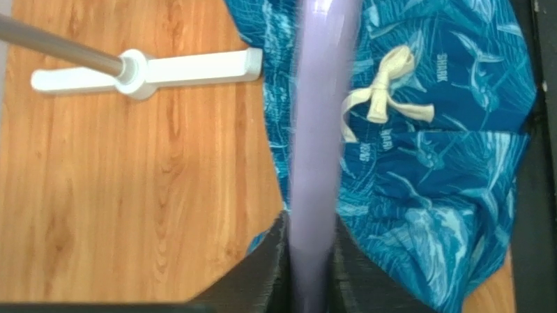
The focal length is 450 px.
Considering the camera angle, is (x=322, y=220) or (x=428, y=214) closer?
(x=322, y=220)

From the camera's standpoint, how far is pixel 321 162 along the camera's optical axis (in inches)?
3.95

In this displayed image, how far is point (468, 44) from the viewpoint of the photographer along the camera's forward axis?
37.1 cm

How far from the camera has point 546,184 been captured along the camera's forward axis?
1.181 ft

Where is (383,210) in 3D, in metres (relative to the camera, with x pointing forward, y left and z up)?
(0.355, -0.084, -0.043)

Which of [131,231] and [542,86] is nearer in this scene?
[542,86]

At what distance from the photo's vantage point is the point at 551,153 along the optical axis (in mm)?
362

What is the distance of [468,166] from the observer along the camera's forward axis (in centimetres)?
34.4

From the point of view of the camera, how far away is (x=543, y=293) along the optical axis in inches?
13.69

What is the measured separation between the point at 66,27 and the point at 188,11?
0.227 m

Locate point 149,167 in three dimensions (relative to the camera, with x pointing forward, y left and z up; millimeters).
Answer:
(569, 157, -14)

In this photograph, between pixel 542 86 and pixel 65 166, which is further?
pixel 65 166

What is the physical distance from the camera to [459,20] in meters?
0.385

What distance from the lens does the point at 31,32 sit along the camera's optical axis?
0.457 meters

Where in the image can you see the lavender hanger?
(327, 71)

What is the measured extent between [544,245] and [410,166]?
0.422ft

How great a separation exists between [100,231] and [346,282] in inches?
22.03

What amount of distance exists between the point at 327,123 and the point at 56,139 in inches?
25.51
